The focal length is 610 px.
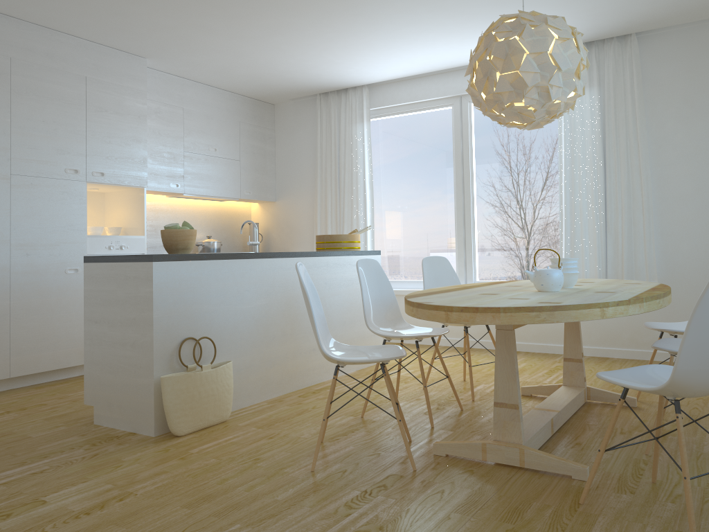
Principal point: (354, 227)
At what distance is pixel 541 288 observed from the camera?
299 cm

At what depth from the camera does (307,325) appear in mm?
4339

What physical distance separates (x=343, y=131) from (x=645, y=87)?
9.75ft

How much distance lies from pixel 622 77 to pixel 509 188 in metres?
1.35

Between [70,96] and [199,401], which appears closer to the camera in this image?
[199,401]

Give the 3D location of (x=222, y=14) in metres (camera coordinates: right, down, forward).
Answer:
(-0.97, -1.56, 4.51)

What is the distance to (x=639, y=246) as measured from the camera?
5035 millimetres

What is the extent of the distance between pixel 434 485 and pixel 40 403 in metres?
2.81

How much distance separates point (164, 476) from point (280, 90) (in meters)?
4.75

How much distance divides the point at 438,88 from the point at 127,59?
2.92 m

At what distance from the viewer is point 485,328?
5805 mm

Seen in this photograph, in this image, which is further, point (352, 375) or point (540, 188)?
point (540, 188)

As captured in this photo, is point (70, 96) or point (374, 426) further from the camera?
point (70, 96)

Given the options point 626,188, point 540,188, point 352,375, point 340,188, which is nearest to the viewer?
point 352,375

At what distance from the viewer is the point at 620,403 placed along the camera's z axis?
2198 millimetres

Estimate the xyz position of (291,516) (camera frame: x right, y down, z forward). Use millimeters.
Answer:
(-227, 1034, 2194)

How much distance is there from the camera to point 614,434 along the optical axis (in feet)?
10.1

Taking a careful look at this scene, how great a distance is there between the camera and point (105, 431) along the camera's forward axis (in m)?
3.32

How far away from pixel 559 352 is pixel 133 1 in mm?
4439

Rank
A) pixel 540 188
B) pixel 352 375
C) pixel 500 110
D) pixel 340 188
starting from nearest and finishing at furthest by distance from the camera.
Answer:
pixel 500 110 < pixel 352 375 < pixel 540 188 < pixel 340 188

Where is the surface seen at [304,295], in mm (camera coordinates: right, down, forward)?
(-221, 304, 2732)

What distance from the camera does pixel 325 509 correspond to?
2.25m

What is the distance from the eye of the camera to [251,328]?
12.6 feet
